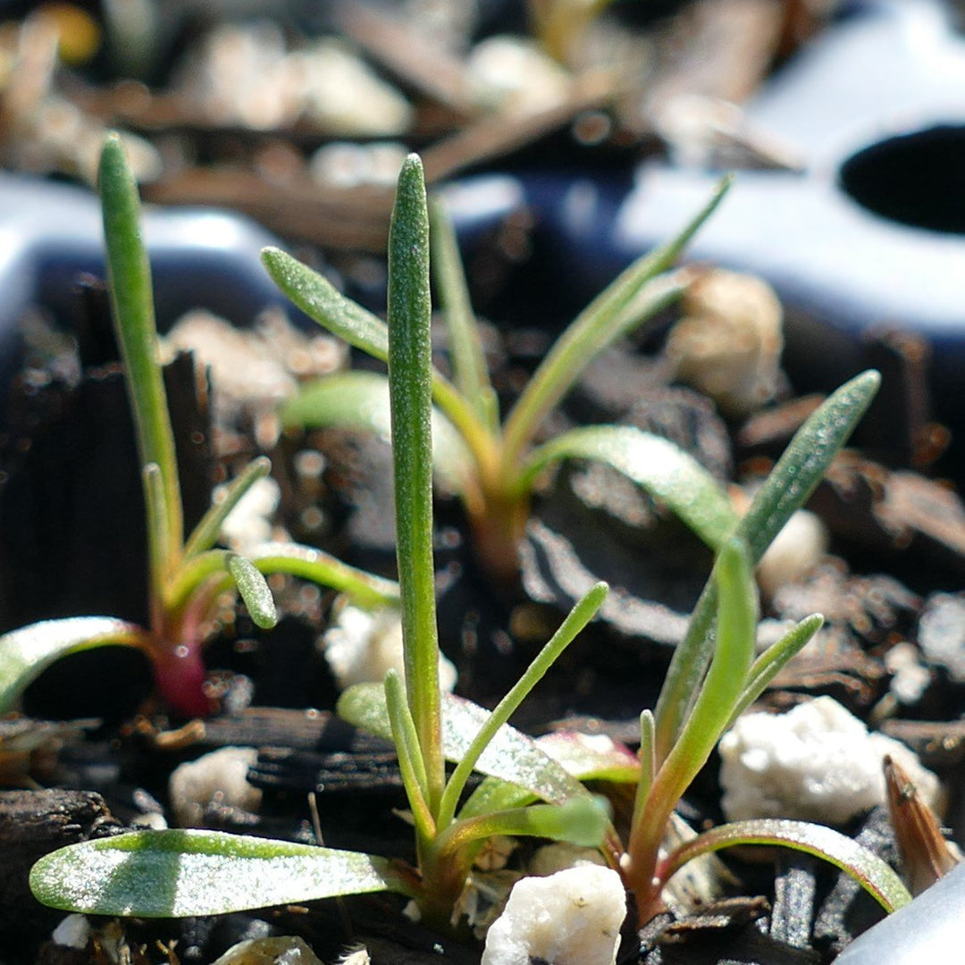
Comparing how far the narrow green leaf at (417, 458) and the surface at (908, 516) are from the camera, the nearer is the narrow green leaf at (417, 458).
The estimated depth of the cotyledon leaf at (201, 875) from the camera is 5 centimetres.
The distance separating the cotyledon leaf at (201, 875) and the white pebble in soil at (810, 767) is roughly 2 centimetres.
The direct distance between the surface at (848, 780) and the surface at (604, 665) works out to 1 centimetre.
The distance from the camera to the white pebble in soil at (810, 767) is 6 centimetres.
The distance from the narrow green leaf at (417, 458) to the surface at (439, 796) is 1 centimetre.
